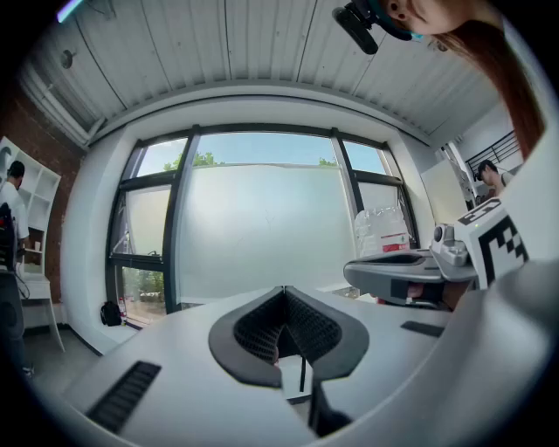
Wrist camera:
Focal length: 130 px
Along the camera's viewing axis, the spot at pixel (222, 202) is 1090 mm out.
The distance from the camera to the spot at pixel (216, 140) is 1259 mm.
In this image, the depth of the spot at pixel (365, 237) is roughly 618 mm.
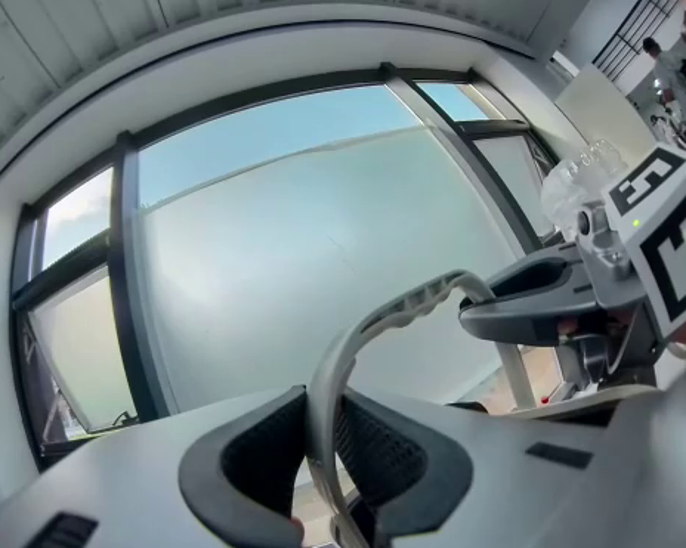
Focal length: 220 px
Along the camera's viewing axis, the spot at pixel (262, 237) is 806 mm out.
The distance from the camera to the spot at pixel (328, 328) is 749 mm.
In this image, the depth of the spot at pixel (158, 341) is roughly 635 mm.
